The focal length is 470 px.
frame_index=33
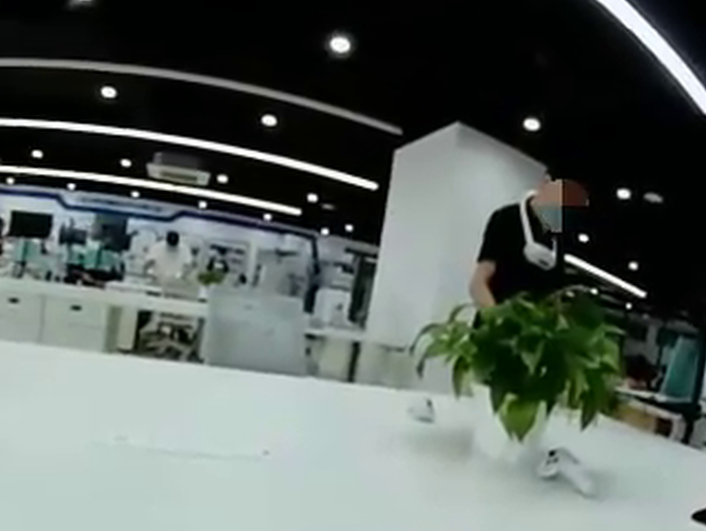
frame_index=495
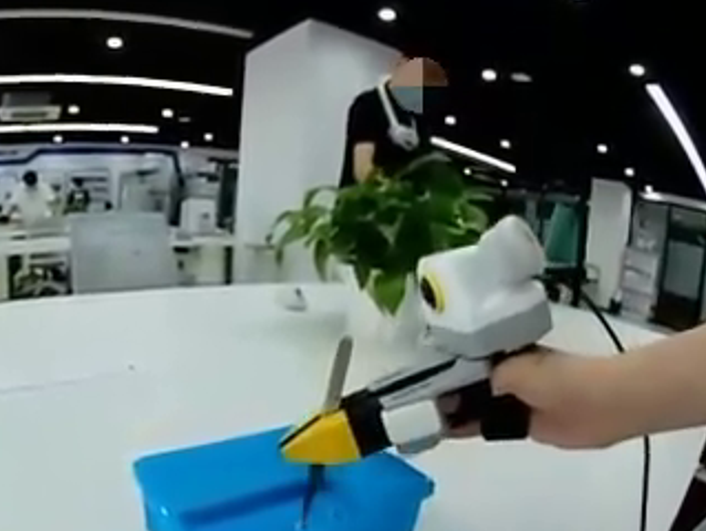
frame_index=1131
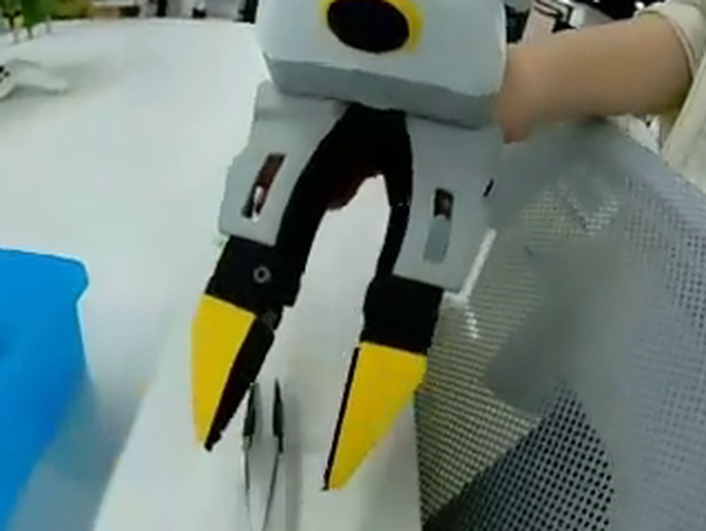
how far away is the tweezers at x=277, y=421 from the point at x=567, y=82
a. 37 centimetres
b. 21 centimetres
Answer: b.
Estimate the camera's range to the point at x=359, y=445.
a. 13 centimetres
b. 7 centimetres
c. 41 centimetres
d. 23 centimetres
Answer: a.
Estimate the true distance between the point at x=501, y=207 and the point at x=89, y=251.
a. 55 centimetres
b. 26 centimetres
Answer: b.
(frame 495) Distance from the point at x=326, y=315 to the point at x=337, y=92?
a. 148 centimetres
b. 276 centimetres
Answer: b.
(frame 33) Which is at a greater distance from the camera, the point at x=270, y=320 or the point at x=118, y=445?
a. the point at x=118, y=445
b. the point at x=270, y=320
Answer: b.
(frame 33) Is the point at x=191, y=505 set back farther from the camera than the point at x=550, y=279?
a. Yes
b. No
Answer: b.
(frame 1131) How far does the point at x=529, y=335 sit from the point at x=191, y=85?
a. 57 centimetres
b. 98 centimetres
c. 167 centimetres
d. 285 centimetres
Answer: a.
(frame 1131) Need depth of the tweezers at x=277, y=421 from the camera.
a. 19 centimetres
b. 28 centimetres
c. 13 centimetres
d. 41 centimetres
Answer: a.
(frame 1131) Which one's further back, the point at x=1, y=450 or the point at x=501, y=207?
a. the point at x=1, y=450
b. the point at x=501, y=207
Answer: b.
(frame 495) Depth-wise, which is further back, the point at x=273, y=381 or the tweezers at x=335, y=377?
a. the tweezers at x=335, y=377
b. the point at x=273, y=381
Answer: b.
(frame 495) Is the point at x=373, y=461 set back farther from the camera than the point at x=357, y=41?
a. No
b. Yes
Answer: a.
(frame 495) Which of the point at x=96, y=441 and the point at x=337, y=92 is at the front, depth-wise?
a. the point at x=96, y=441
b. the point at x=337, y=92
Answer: a.
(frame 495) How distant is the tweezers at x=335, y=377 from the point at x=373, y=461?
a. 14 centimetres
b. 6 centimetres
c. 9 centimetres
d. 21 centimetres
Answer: c.
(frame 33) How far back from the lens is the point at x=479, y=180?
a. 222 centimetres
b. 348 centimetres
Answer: b.
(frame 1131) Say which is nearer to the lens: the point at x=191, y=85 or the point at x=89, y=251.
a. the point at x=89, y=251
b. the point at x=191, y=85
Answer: a.
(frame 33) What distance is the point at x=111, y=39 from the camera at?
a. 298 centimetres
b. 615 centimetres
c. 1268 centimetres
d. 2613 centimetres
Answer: a.
